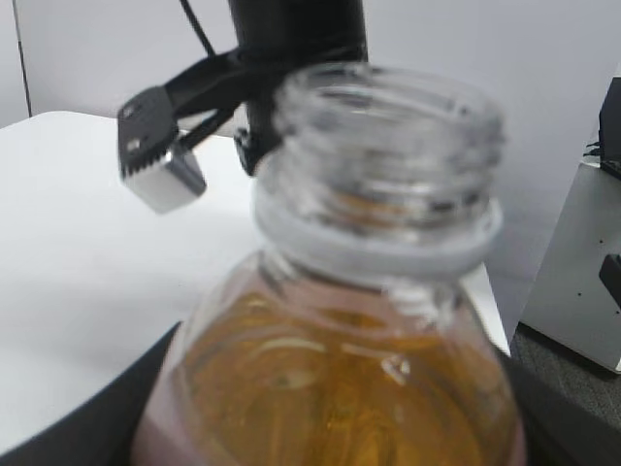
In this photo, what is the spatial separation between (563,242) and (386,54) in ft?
2.243

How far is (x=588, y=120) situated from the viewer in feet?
1.784

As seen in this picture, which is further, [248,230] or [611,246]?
[611,246]

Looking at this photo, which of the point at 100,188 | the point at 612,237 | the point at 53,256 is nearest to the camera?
the point at 53,256

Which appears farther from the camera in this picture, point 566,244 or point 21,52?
point 566,244

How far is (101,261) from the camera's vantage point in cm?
37.3

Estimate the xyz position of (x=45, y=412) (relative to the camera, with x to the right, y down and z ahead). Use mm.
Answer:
(-139, 103, 253)

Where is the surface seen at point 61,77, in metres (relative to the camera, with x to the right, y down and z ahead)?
(-0.335, -0.188, 0.649)

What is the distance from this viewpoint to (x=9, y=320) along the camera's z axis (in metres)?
0.309

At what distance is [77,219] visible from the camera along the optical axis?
422 mm

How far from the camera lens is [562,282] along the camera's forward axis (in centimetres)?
106.8

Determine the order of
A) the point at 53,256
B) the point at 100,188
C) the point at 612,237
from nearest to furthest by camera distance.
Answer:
the point at 53,256, the point at 100,188, the point at 612,237

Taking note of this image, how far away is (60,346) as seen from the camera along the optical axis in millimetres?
294

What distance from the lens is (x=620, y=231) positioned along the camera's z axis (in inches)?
38.53

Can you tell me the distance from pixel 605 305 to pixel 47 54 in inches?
45.50

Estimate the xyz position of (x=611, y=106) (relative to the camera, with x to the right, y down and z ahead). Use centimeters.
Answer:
(55.3, -20.3, 88.4)

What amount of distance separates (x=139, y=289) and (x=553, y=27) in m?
0.492

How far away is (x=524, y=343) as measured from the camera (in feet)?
3.830

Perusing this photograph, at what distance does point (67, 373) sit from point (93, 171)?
0.934 feet

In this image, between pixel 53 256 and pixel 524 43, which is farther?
pixel 524 43

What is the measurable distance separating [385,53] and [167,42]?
0.273 metres

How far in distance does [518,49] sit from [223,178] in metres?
0.358

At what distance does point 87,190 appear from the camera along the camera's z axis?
1.542 ft
